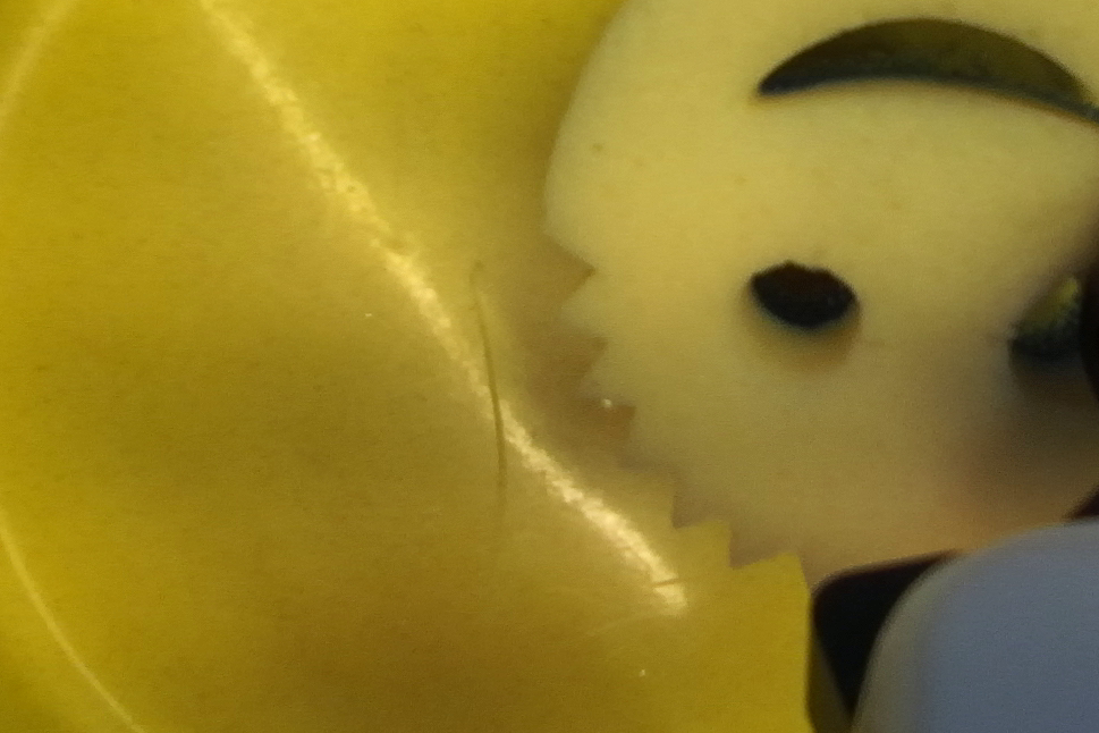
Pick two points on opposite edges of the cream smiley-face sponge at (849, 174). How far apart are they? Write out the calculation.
Physical span ~ 6.7 cm
Opposite edges: (607, 27), (1061, 303)
Span in pixels = sqrt((1061 - 607)**2 + (303 - 27)**2) = 531 px
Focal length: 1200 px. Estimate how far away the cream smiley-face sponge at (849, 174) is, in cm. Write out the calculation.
Depth = focal length * physical span / span in pixels = 1200 * 6.7 / 531 = 15.1 cm
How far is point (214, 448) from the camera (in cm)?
20.8
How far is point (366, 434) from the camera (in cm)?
20.9
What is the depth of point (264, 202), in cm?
19.8
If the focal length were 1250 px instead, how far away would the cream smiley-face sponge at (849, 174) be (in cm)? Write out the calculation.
Depth = focal length * physical span / span in pixels = 1250 * 6.7 / 531 = 15.8 cm
